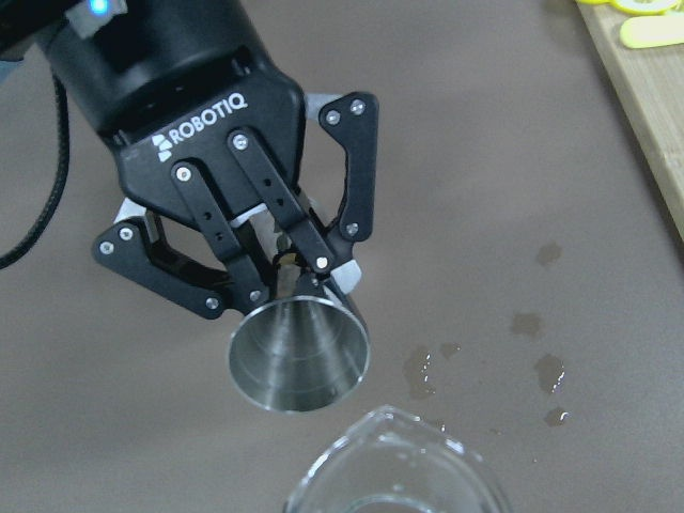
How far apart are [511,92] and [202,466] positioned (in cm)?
35.1

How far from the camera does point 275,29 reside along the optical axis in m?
0.405

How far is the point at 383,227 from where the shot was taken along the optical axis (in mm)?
362

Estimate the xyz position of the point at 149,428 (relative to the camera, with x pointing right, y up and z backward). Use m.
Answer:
(-0.138, -0.123, -0.350)

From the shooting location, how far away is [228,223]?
193mm

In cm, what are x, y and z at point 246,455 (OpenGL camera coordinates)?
(-6.7, -13.8, -34.0)

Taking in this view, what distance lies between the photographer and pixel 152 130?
187 mm

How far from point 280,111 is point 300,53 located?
23.7 centimetres

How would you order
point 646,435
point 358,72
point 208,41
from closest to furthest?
point 208,41
point 646,435
point 358,72

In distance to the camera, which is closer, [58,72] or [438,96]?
[58,72]

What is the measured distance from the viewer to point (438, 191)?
363mm

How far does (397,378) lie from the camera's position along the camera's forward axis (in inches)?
13.37

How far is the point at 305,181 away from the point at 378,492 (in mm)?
224

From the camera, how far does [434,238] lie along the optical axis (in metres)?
0.356

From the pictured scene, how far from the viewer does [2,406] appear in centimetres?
36.4

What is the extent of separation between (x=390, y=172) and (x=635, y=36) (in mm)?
194

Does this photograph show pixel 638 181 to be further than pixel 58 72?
Yes

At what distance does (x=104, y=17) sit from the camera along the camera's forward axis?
157 mm

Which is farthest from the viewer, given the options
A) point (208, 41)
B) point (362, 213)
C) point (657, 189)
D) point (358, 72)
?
point (358, 72)

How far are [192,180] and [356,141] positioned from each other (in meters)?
0.064

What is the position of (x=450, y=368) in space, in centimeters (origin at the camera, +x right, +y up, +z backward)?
(7.3, -7.7, -33.7)

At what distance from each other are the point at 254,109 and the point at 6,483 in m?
0.345

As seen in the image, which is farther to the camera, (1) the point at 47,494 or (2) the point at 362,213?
(1) the point at 47,494
